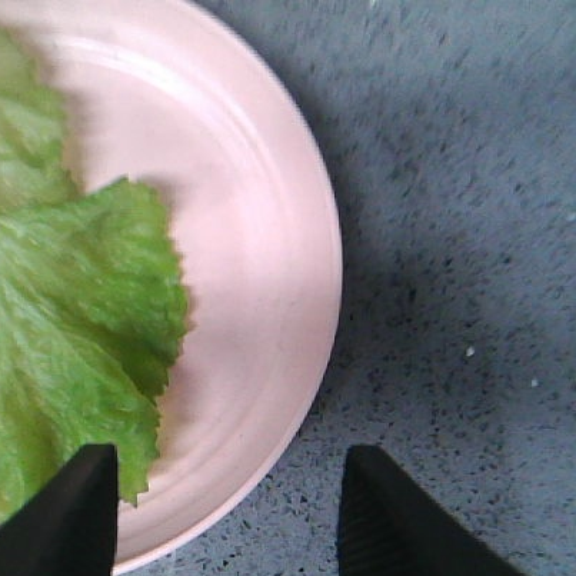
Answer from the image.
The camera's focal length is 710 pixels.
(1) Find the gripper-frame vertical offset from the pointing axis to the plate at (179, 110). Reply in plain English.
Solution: The up/down offset of the plate at (179, 110) from the tool axis, in the gripper's frame, is 5.1 centimeters up.
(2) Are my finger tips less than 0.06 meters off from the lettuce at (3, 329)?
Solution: no
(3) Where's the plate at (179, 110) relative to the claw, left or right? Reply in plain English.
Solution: In the photo, the plate at (179, 110) is found to the left of the gripper.
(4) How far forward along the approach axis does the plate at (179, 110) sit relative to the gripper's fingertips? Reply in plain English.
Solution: The forward distance from the fingertips along the tool axis to the plate at (179, 110) is 15.0 centimeters.
